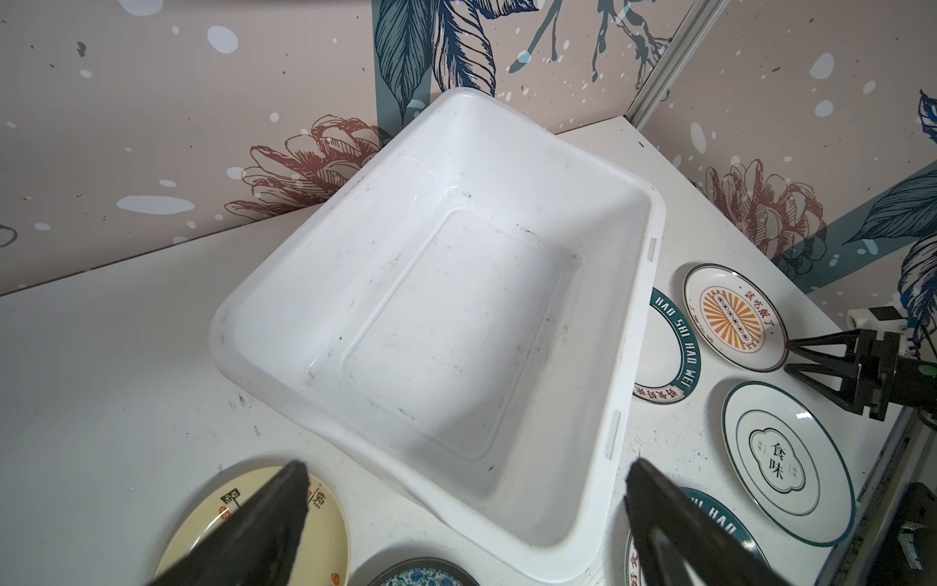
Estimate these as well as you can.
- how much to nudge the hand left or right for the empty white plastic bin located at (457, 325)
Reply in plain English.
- Taken left-right from the claw, the empty white plastic bin located at (457, 325) is located 0.8cm to the left.
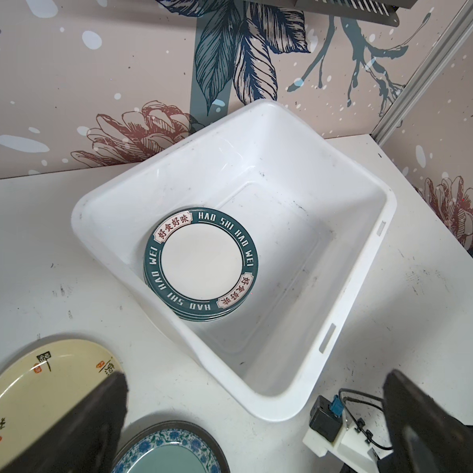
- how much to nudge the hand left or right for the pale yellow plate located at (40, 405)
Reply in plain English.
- Taken left-right from the claw, the pale yellow plate located at (40, 405) is located 24.8cm to the left.
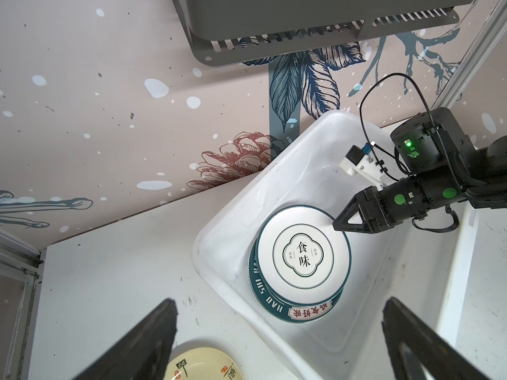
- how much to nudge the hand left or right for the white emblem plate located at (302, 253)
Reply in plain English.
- Taken left-right from the claw, the white emblem plate located at (302, 253) is located 4.9cm to the right.
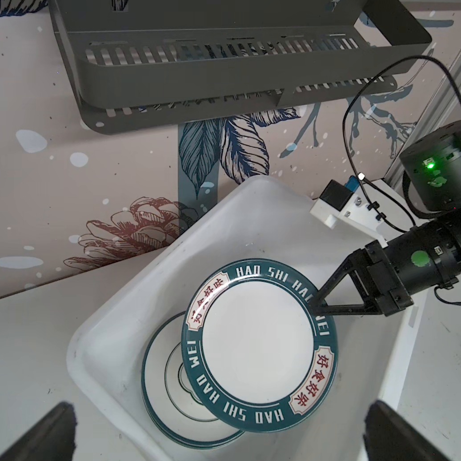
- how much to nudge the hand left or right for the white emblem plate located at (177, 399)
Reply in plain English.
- Taken left-right from the claw, the white emblem plate located at (177, 399) is located 5.4cm to the left.
